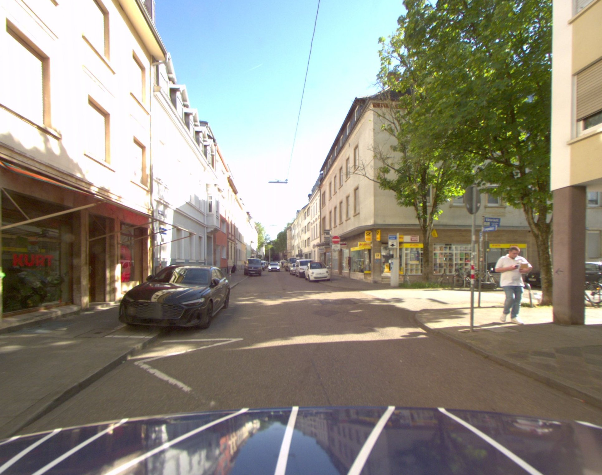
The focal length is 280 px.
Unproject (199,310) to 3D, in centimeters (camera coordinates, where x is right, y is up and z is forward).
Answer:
(-222, -161, 608)

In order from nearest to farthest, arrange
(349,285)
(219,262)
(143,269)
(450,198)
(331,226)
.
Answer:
(143,269)
(450,198)
(349,285)
(219,262)
(331,226)

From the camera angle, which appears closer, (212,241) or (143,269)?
(143,269)

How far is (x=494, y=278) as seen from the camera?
22.1 feet

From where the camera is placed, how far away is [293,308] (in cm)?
967

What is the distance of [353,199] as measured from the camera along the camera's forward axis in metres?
23.7

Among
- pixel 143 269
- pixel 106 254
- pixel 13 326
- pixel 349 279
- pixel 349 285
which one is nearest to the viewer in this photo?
pixel 13 326

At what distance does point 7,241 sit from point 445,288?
17.6m

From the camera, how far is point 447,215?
19.1 m

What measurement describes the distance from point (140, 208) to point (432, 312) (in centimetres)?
1136

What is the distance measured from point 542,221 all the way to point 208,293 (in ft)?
36.2

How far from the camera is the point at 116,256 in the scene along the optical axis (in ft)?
30.9

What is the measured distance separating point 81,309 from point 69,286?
69 cm

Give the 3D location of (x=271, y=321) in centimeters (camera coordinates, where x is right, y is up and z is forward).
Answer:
(-82, -235, 769)

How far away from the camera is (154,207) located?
12.8 meters

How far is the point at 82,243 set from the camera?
7.69 meters

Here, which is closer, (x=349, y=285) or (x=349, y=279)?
(x=349, y=285)

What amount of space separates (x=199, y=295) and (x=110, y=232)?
16.2ft

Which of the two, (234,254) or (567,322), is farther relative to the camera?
(234,254)

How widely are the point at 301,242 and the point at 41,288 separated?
62.5 metres

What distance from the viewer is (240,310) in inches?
378

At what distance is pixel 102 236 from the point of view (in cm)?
908

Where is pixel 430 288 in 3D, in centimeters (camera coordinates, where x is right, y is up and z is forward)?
(700, -280, 1528)
